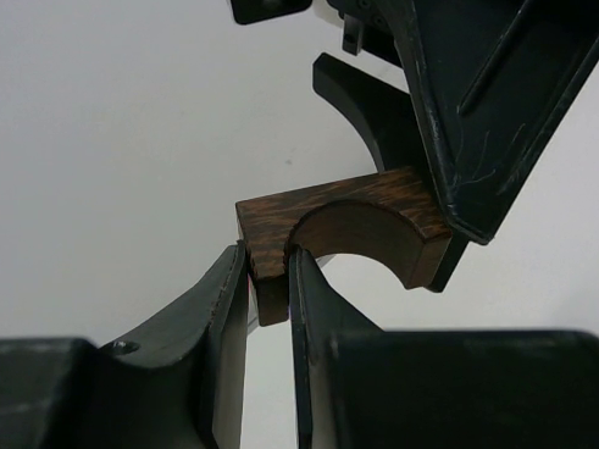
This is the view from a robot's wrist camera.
[request] Estimate how far from the lens the spot at pixel (157,154) is. No need to be exact.
[reply] 0.69 m
[request] If you measured straight from the spot at pixel (115,147) to the spot at pixel (348,127) with a ruler, what would you get? No need to be exact.
[reply] 0.37 m
[request] Estimate depth: the spot at pixel (334,81). No need to be exact.
[reply] 0.22 m
[request] please estimate depth for the spot at pixel (129,147)
No need to be exact.
[reply] 0.67 m
[request] Say the depth of the spot at pixel (115,147). No need to be exact.
[reply] 0.67 m
[request] What's the depth to the spot at pixel (192,57)? No need to be exact.
[reply] 0.67 m
[request] Give me the direct distance from the spot at pixel (334,81) to the spot at pixel (100,238). No need to be exact.
[reply] 0.58 m
